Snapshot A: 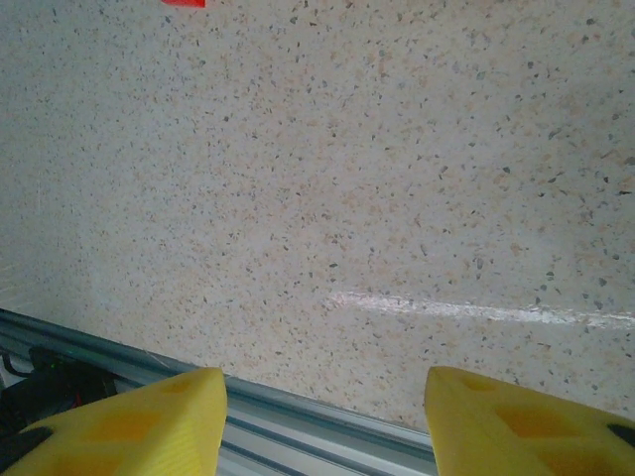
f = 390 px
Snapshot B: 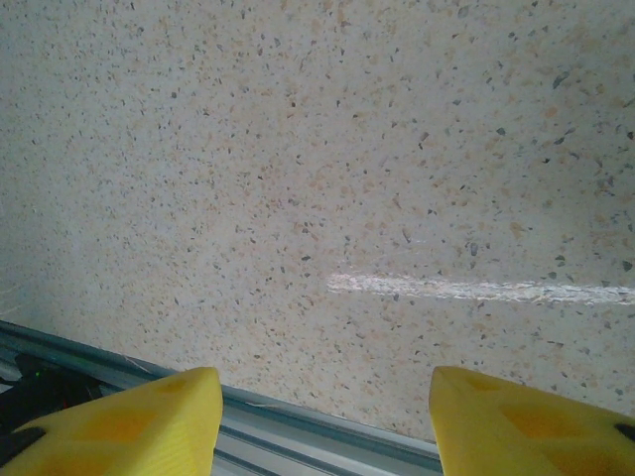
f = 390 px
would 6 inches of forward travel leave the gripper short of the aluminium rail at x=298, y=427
No
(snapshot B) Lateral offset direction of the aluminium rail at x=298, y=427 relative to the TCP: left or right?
Left
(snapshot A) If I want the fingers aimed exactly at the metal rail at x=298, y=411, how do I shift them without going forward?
Left 0.7 inches / down 6.5 inches
